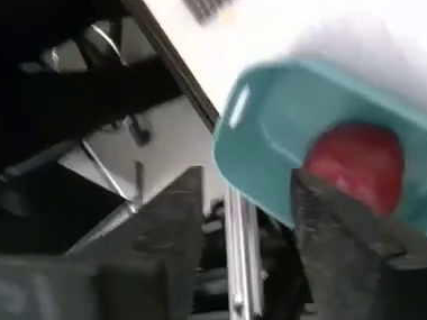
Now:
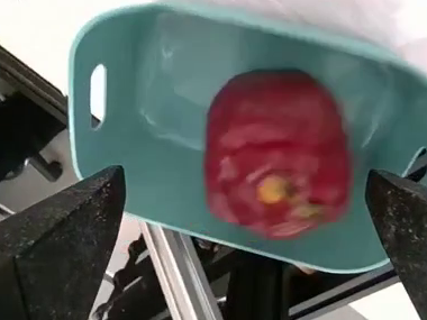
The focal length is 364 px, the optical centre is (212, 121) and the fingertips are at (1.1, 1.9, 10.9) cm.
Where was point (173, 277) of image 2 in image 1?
[236, 232]
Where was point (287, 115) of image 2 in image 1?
[366, 160]
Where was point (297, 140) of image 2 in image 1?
[366, 178]
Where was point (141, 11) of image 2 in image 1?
[288, 66]
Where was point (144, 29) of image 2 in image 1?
[280, 71]
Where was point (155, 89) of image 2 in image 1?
[274, 110]
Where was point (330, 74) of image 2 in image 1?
[410, 140]
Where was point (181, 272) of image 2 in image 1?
[243, 232]
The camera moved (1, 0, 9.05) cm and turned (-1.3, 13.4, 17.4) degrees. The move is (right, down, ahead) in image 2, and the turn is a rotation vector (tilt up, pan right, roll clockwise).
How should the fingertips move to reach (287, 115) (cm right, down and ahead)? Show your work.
Match in image 1: (366, 160)
Lens distortion: small, but the shift is too small to rely on once the turn is undone
Depth by eye ≈ 16.0 cm
Right of the camera = (x - centre x) · depth / focal length = (287 - 212) · 16.0 / 364 = 3.3 cm
Down from the camera = (y - centre y) · depth / focal length = (115 - 121) · 16.0 / 364 = -0.3 cm
From the fingertips = (right, down, depth) - fingertips = (3.3, -0.3, 16.0) - (1.1, 1.9, 10.9) = (2.2, -2.2, 5.1) cm
Would closing now pinch that exact spot? no
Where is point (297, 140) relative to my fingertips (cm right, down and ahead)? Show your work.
Match in image 1: (366, 178)
Lens distortion: small, but the shift is too small to rely on once the turn is undone
Depth by eye ≈ 15.6 cm
Right of the camera = (x - centre x) · depth / focal length = (297 - 212) · 15.6 / 364 = 3.6 cm
Down from the camera = (y - centre y) · depth / focal length = (140 - 121) · 15.6 / 364 = 0.8 cm
From the fingertips = (right, down, depth) - fingertips = (3.6, 0.8, 15.6) - (1.1, 1.9, 10.9) = (2.5, -1.1, 4.7) cm
Would closing now pinch that exact spot? no
